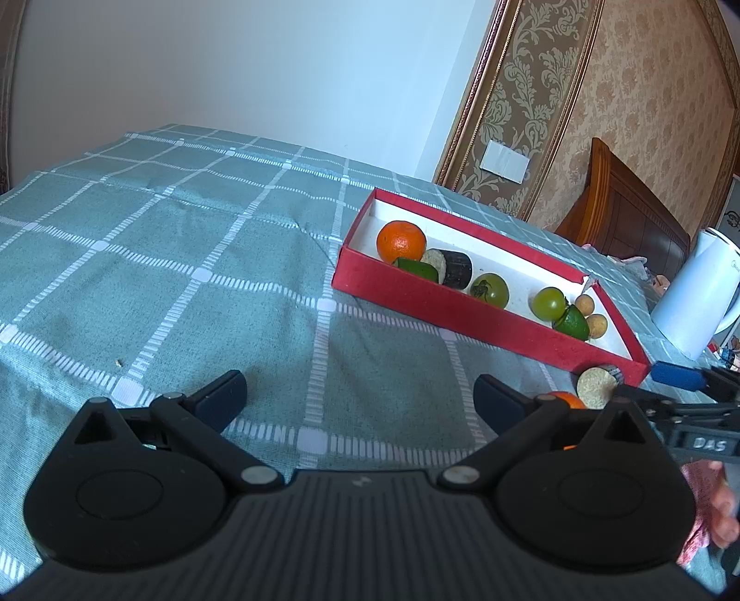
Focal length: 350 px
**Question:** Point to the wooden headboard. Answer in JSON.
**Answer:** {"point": [624, 217]}

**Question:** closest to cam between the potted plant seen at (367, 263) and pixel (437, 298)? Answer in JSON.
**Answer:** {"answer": null}

